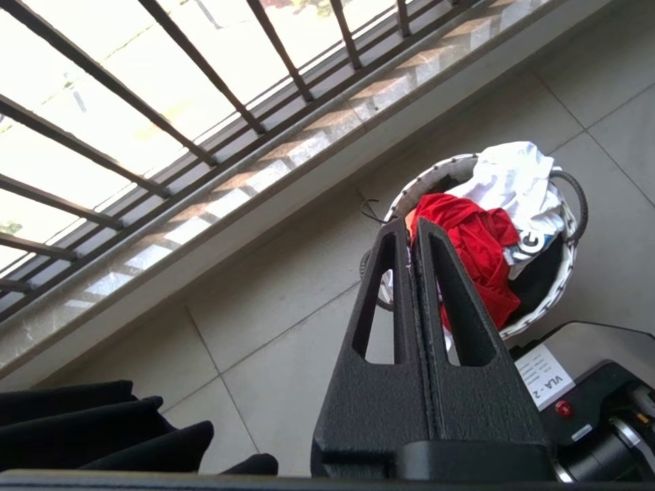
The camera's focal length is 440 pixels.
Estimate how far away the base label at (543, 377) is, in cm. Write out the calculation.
True size ≈ 10.2 cm
Edge pixels: (526, 353), (558, 397)
Apparent size = sqrt((558 - 526)^2 + (397 - 353)^2) = 54 px
Distance = focal length * true size / apparent size = 440 * 10.2 / 54 = 83.1 cm
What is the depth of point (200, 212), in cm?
105.6
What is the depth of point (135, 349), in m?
1.31
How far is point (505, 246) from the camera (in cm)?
82.7
